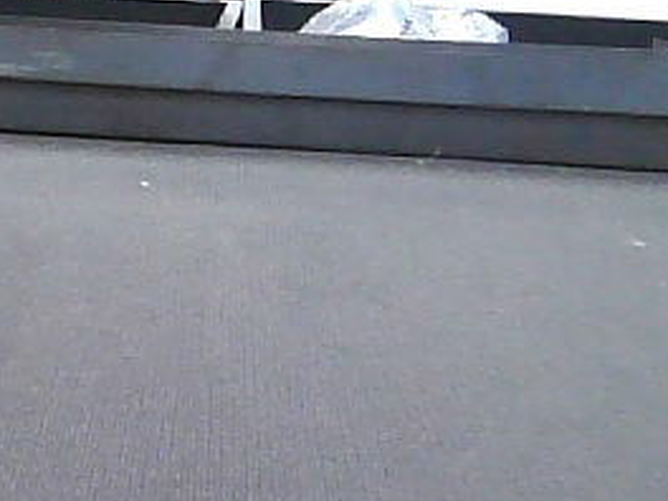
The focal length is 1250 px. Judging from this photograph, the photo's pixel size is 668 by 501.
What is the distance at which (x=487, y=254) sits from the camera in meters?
0.748

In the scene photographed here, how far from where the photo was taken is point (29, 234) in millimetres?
738

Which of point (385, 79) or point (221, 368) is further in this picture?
point (385, 79)

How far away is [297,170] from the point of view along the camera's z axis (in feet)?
2.991

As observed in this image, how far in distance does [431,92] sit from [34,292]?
47.3cm

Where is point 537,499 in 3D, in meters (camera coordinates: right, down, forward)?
(0.075, 0.093, 0.479)

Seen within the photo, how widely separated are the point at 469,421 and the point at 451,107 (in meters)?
0.528

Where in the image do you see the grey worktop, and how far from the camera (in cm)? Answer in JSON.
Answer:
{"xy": [489, 428], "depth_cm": 53.1}

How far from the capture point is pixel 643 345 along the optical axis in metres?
0.637

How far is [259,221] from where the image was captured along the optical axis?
786 mm

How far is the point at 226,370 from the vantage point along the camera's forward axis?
56.6 cm

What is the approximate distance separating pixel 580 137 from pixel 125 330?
51.4cm

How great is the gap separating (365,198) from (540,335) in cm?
23.6

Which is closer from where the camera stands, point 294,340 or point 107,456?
point 107,456

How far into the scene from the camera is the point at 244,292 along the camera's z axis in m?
0.660

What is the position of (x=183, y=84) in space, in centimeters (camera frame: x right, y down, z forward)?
(-12.4, -13.8, 103.6)

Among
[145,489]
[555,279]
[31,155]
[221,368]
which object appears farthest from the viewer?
[31,155]

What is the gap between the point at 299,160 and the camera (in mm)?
940
